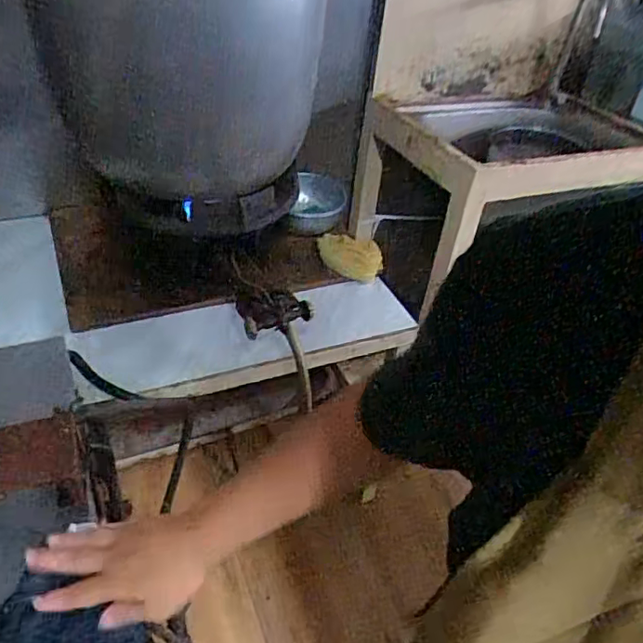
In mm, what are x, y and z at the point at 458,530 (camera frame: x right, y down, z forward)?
(259, 395, 1072)

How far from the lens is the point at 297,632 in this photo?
128.9 centimetres

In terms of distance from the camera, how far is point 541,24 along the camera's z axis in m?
1.577

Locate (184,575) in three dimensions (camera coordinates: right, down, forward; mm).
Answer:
(-114, 212, 472)

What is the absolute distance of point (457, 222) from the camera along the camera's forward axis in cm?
122.8

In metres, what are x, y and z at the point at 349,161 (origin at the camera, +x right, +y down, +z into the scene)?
(0.078, -0.439, 1.551)

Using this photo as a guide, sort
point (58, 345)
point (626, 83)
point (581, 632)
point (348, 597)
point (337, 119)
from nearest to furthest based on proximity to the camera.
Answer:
point (581, 632) < point (58, 345) < point (348, 597) < point (337, 119) < point (626, 83)

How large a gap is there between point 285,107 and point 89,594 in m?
0.988

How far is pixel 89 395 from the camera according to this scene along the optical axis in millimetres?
914

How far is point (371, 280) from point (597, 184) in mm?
557

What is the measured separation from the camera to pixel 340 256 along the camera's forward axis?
129.0 cm

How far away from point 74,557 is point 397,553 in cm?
67.7

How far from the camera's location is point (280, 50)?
101.2 centimetres

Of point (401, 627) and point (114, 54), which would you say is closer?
point (114, 54)

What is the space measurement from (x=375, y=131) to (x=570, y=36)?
24.03 inches

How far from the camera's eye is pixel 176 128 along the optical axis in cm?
109.5

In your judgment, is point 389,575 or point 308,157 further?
point 308,157

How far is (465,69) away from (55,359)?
1.332m

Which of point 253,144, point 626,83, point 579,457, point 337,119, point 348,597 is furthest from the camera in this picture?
point 626,83

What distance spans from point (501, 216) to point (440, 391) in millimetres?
397

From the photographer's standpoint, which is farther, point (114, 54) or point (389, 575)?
point (389, 575)

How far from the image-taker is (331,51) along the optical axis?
3.726ft

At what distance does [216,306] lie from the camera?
1140 mm
